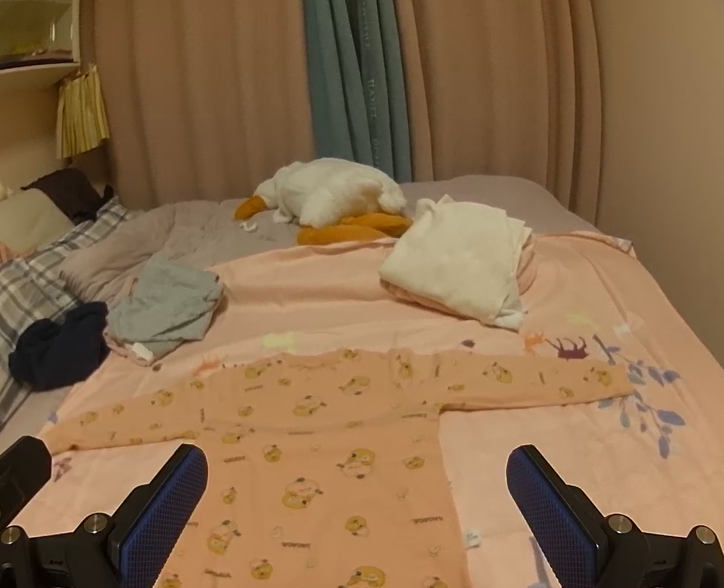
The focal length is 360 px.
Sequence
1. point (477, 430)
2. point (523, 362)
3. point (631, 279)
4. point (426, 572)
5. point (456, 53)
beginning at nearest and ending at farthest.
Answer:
point (426, 572) < point (477, 430) < point (523, 362) < point (631, 279) < point (456, 53)

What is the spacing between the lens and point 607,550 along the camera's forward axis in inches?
1.93

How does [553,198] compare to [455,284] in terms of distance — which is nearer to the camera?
[455,284]

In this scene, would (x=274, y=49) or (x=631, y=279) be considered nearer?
(x=631, y=279)

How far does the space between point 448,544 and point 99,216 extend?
4.787 ft

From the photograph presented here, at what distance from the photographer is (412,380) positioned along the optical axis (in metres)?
0.536

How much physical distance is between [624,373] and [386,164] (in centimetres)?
116.3

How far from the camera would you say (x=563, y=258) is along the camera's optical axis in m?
0.749

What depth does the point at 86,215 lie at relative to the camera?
104.3 centimetres

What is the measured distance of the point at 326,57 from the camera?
1165mm

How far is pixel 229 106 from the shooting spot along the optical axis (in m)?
1.253

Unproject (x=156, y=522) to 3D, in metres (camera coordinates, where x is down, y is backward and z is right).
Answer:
(0.057, -0.066, -0.054)

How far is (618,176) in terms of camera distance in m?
1.271

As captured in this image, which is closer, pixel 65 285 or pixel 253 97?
pixel 65 285

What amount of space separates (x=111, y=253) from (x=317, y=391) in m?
0.798

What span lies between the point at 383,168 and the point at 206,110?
30.82 inches

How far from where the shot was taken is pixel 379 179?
0.907 m

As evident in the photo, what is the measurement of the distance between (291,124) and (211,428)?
122.3 cm

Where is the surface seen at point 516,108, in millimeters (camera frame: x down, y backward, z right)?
(-809, -1259, 637)

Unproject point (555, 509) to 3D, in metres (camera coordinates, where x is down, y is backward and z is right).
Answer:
(0.054, -0.070, 0.051)

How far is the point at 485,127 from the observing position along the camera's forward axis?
1309 millimetres

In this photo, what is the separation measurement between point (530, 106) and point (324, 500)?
1.580 meters

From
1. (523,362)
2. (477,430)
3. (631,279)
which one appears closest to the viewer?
(477,430)
